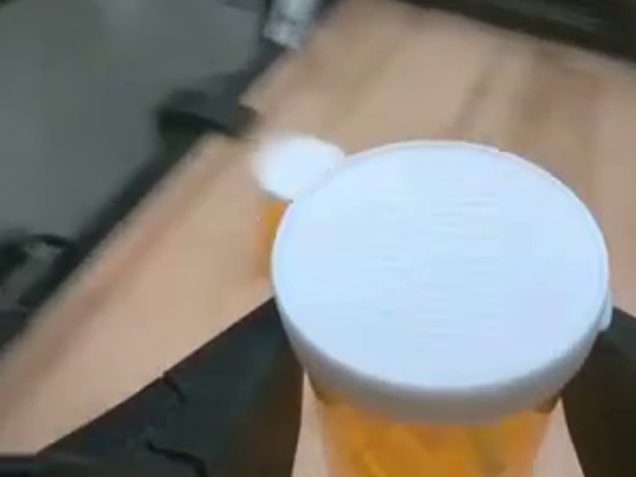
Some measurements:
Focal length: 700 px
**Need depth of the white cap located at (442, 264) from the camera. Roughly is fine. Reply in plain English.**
9cm, roughly.

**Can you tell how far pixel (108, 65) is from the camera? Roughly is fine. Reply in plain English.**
Close to 191cm.

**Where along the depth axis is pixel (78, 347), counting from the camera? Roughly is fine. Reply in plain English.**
Maybe 32cm.

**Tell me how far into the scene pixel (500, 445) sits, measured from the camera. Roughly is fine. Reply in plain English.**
Roughly 9cm.

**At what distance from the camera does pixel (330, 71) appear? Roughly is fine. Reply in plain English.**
I'd estimate 49cm.

